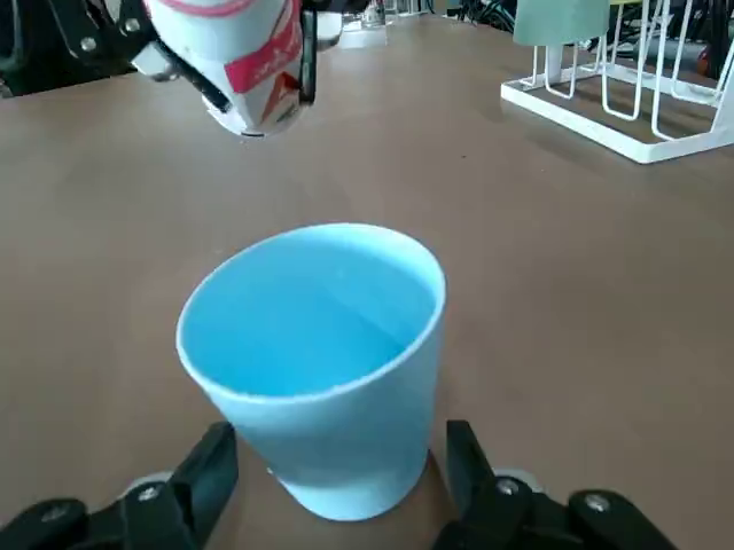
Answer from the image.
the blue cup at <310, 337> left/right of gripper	left
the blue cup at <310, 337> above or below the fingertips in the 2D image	above
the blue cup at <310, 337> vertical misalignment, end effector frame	up: 0.029 m
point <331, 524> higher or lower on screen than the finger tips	lower
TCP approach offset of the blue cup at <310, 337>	0.018 m
